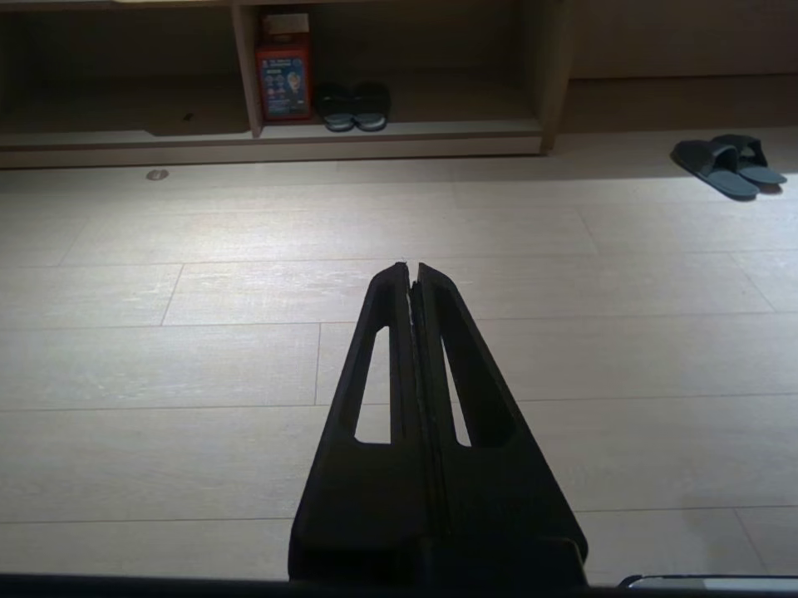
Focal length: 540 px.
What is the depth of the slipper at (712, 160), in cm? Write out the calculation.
Physical size ≈ 23.5 cm
Edge pixels: (682, 141), (758, 189)
Size in the image = √((758 - 682)² + (189 - 141)²) = 90 px
Depth = focal length · physical size / size in the image = 540 · 23.5 / 90 = 141.0 cm
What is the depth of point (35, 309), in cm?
110.7
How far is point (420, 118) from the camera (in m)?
1.552
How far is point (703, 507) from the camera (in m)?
0.766
